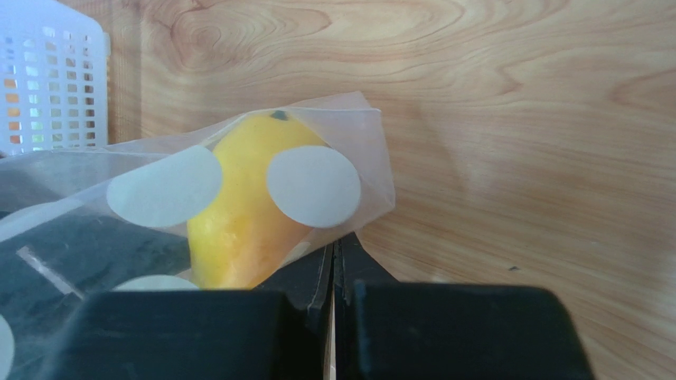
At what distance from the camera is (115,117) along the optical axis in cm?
33.0

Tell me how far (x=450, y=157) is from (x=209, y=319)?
0.12 metres

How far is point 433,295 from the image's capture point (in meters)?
0.03

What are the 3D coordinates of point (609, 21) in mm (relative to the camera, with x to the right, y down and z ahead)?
(81, -49, 99)

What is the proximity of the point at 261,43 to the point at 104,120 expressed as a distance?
22.7cm

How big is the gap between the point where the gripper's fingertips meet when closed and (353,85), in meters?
0.07

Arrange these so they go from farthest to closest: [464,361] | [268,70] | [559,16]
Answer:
[268,70], [559,16], [464,361]

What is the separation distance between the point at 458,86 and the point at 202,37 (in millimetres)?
177

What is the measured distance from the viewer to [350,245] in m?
0.11

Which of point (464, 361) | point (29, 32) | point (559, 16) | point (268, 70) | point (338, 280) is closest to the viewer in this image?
point (464, 361)

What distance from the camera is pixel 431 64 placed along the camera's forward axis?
0.435 ft

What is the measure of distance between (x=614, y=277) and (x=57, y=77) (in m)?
0.38

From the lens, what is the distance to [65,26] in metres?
0.28

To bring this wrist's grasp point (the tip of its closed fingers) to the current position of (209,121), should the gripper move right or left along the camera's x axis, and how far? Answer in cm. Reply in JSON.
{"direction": "left", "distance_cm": 8.4}

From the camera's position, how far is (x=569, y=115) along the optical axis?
10.7 cm

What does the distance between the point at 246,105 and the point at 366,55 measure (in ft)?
0.29

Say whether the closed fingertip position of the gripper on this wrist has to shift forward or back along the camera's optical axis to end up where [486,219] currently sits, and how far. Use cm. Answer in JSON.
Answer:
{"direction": "back", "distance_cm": 2.2}

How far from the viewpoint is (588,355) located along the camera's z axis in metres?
0.11

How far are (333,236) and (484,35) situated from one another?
0.291 ft

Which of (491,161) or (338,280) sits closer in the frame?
(338,280)

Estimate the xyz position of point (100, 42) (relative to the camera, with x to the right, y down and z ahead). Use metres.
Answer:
(-0.212, -0.133, 0.306)

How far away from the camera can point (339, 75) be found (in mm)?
160

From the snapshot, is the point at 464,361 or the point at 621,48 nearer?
the point at 464,361

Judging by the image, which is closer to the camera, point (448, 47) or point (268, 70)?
point (448, 47)

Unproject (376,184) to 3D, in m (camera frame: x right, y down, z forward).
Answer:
(0.019, -0.002, 0.150)

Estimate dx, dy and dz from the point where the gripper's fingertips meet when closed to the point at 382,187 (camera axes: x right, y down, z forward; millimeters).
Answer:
(22, -18, 1)

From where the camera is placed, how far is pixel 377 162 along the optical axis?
14.9 cm
